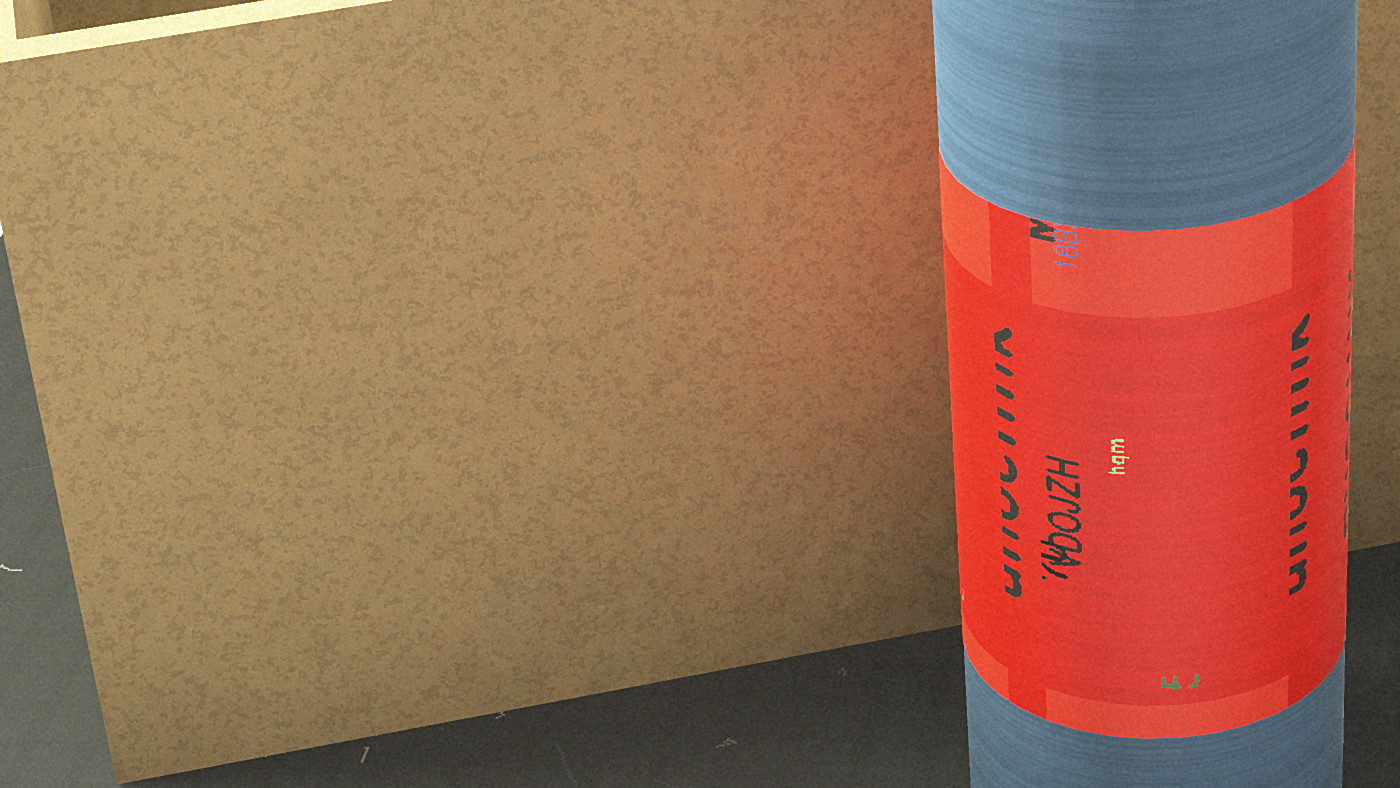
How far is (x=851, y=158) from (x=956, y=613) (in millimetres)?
118

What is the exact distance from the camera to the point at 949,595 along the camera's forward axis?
0.76 meters

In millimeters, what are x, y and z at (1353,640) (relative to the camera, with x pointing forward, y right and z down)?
(749, 142, 54)

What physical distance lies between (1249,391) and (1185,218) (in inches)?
1.55

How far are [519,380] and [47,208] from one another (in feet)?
0.34

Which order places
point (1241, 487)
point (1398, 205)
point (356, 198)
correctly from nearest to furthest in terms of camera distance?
point (1241, 487) → point (356, 198) → point (1398, 205)

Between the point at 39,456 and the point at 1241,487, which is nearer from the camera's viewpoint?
the point at 1241,487

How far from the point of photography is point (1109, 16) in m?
0.58

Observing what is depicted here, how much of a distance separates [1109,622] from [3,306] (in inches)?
15.51

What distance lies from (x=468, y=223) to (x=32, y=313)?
0.09 m

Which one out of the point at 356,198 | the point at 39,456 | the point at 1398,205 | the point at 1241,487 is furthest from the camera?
the point at 39,456

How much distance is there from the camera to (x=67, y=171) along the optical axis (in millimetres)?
668

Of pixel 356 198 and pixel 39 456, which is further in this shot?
pixel 39 456

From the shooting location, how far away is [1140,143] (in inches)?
23.39

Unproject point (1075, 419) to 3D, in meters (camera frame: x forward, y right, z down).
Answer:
(0.627, 0.068, 0.005)

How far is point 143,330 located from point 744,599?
148mm

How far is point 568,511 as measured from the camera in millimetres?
730

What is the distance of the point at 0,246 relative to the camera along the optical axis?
37.84 inches

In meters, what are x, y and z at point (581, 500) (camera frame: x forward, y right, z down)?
(0.729, -0.025, 0.023)

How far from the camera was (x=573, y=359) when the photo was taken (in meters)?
0.71

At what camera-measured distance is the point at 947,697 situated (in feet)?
2.44

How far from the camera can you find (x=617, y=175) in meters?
0.69

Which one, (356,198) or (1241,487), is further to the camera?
(356,198)
